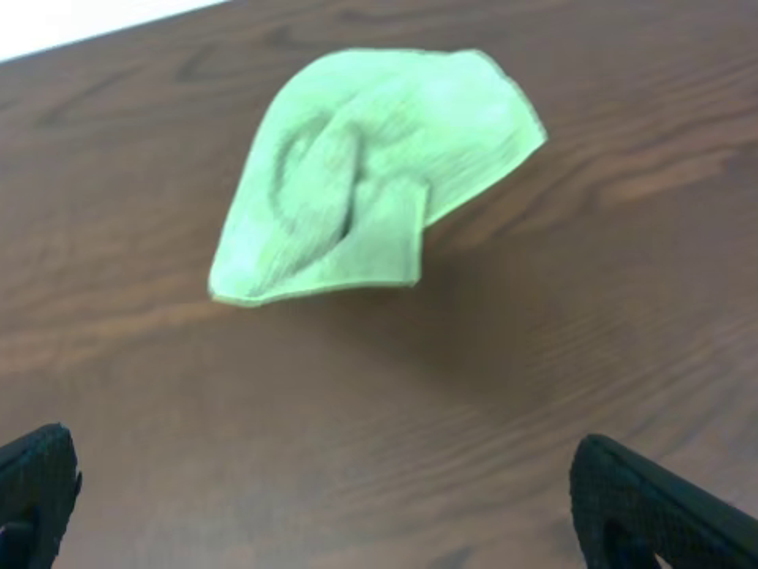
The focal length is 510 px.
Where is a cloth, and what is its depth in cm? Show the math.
Pixel: (363, 176)
Opposite edges: (237, 306), (473, 49)
Span in pixels = sqrt((473 - 237)**2 + (306 - 49)**2) = 349 px
Actual span ~ 27.3 cm
Distance from the camera = focal length * actual span / span in pixels = 510 * 27.3 / 349 = 39.9 cm
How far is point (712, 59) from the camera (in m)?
0.42
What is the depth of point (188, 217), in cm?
40.2
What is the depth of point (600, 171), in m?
0.38
